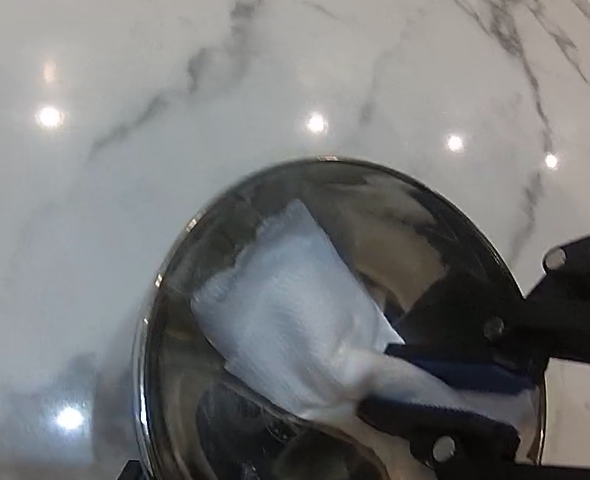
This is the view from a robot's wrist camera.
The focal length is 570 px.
Which one's further back, pixel (219, 175) or pixel (49, 293)? Reply in plain English. Of the two, pixel (219, 175) and pixel (49, 293), the farther is pixel (219, 175).
Which one's further back, pixel (4, 113) or pixel (304, 401)? Reply in plain English. Of the two, pixel (4, 113) and pixel (304, 401), the farther is pixel (4, 113).
Which one's further back, pixel (586, 57) or pixel (513, 367)? Reply in plain English. Of the two, pixel (586, 57) and pixel (513, 367), the farther is pixel (586, 57).
What is the distance between the camera and pixel (451, 118)? Reply in plain English. From the viewpoint of this photo, pixel (451, 118) is 30.0 cm away.
What distance is there between pixel (4, 113) and pixel (586, 57)? Reply in plain English. The Euclidean distance from pixel (4, 113) to pixel (586, 57) measures 44.2 cm.
